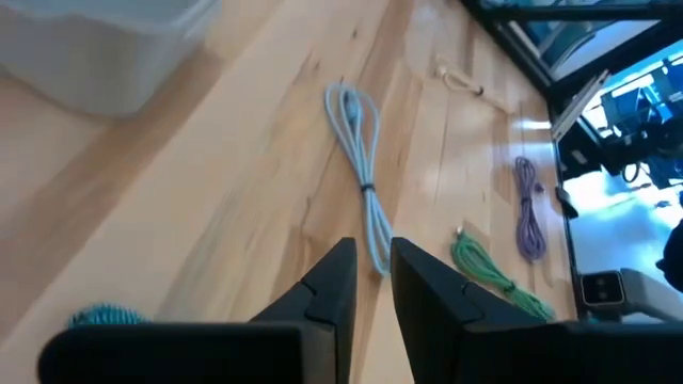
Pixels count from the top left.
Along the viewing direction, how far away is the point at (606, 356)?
0.036 m

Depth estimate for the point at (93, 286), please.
0.159 m

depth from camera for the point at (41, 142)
0.167 m

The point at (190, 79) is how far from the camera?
0.229 m

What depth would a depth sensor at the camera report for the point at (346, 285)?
0.073 m

